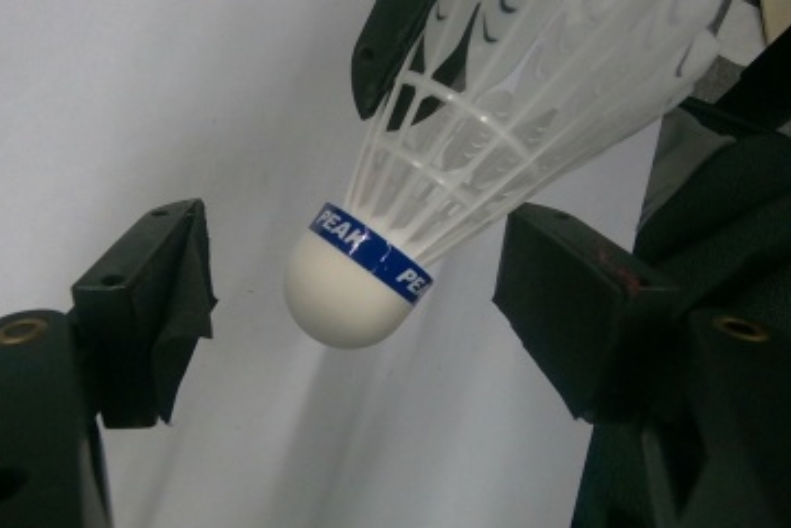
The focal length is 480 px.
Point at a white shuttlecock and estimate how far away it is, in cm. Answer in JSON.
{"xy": [583, 67], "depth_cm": 7.2}
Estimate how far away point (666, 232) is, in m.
0.241
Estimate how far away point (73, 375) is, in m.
0.063
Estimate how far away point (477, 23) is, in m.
0.075
